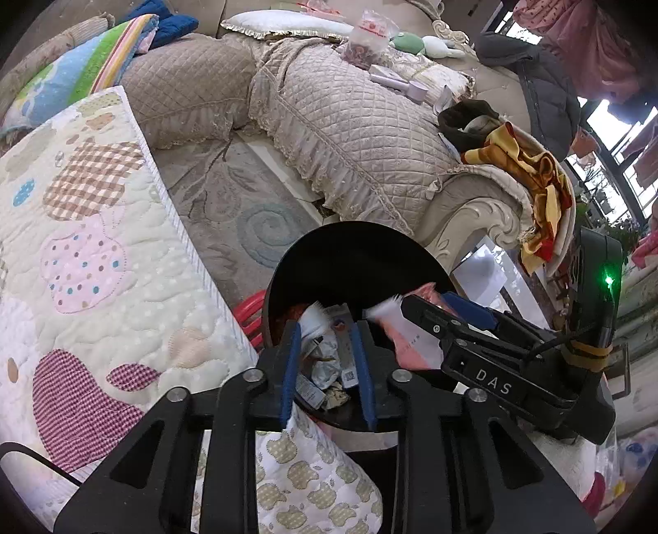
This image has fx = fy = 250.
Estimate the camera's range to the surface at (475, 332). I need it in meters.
Around 0.132 meters.
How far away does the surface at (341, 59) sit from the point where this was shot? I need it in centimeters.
Around 75.6 centimeters.
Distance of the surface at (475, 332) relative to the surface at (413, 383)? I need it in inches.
Around 3.6 inches.
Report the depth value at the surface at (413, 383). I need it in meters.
Around 0.069 meters.
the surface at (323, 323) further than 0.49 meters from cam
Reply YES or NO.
NO.
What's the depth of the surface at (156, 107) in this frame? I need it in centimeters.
Around 60.4 centimeters.
